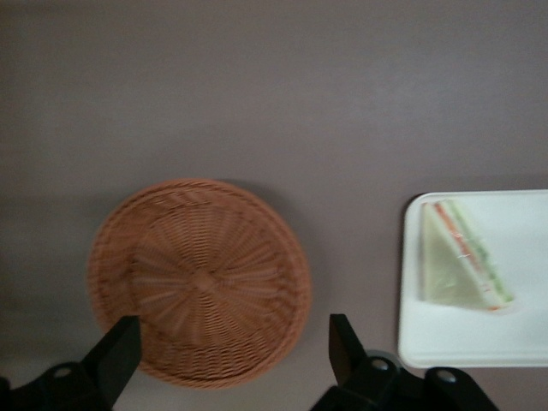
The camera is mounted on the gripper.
For point (22, 395) and point (136, 97), whose distance to the camera is larger?
=> point (136, 97)
Need depth of point (56, 291) from the camera. In centimeters, please. Roughly is fine. Number only.
=> 50
Tell me how far into the scene point (388, 333) sits, measured from the camera. In centimeters, please. Roughly is fine. Number only.
=> 50
